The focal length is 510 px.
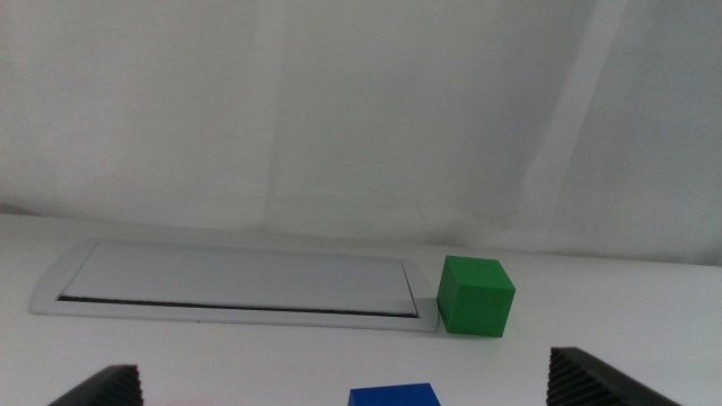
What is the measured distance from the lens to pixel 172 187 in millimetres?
545

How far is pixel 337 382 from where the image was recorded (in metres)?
0.367

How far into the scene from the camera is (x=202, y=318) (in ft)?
1.344

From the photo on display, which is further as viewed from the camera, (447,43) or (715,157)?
(715,157)

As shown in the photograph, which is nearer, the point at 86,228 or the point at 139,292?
the point at 139,292

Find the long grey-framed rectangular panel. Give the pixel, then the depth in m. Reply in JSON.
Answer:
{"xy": [231, 287], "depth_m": 0.456}

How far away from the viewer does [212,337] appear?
15.40 inches

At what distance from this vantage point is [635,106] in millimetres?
555

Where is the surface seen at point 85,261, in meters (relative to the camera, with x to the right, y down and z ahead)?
(-0.249, 0.052, 0.464)

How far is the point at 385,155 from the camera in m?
0.549

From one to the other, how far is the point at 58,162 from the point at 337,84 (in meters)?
0.299

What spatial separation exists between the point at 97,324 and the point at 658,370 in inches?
17.75

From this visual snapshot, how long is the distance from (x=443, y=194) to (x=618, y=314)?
21.0cm

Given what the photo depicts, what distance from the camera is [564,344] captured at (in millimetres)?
444

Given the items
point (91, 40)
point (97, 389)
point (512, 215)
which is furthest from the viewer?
point (512, 215)

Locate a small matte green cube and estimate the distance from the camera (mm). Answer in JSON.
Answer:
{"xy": [476, 296], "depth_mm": 426}

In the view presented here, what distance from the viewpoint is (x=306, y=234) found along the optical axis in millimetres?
584

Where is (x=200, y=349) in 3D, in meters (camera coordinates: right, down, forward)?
(-0.118, 0.108, 0.380)

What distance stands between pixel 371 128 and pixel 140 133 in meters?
0.234
